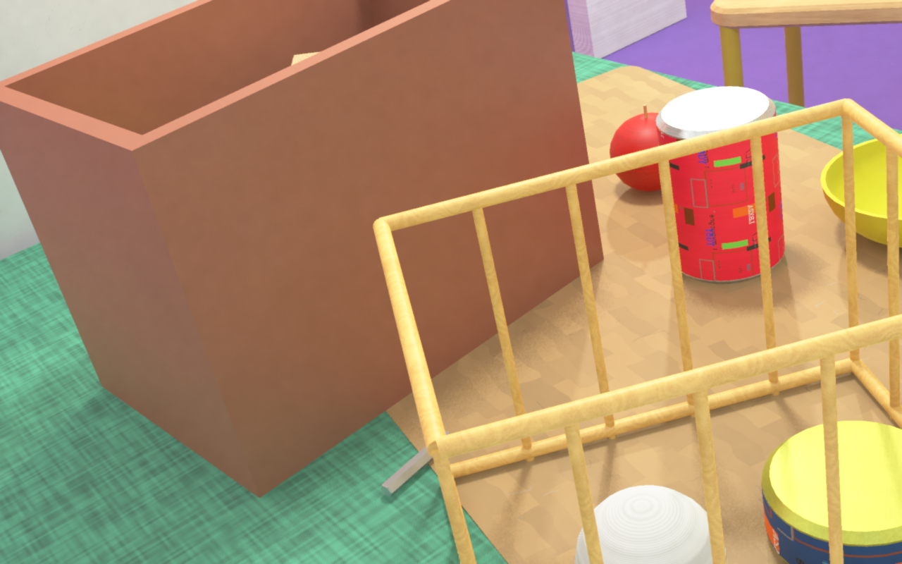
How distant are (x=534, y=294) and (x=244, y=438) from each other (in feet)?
0.754

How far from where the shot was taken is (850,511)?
51.9 cm

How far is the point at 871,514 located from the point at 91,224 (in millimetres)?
434

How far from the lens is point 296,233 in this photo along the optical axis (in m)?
0.636

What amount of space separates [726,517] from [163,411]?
1.150 ft

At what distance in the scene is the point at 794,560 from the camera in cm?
53.5

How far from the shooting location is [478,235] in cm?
57.7

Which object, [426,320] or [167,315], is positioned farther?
[426,320]

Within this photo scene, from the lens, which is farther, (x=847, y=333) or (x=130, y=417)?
(x=130, y=417)

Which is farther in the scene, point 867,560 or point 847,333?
point 867,560

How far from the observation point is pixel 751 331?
2.331 ft

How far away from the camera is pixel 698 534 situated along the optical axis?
1.627 ft

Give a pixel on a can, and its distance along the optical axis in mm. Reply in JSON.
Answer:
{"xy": [721, 185], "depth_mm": 721}

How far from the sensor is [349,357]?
0.685 meters

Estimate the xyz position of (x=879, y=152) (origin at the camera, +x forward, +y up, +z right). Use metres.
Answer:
(0.809, 0.090, 0.297)

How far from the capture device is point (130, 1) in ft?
3.439

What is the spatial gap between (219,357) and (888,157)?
0.351 meters

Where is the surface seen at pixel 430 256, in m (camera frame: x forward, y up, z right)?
(0.708, 0.015, -0.012)
